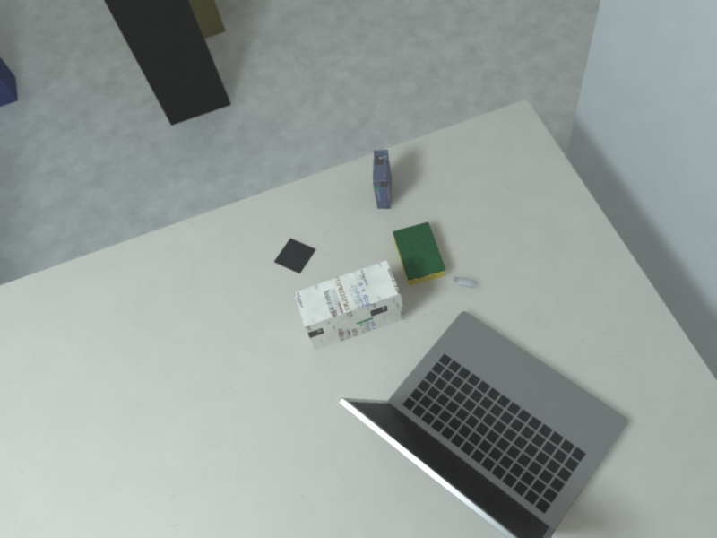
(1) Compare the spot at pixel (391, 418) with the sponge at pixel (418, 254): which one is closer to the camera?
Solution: spot at pixel (391, 418)
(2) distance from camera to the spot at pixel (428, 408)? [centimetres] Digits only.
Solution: 106.8
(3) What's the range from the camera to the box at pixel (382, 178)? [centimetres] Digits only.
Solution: 121.0
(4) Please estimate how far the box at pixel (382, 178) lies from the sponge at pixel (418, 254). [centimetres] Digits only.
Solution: 15.1
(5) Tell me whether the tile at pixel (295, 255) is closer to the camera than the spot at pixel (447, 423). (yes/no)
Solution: no
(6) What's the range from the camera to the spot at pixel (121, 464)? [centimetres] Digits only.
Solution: 109.8
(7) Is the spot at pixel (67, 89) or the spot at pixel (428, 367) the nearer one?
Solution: spot at pixel (428, 367)
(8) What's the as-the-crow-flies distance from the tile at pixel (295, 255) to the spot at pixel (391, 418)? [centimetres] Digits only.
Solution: 40.4
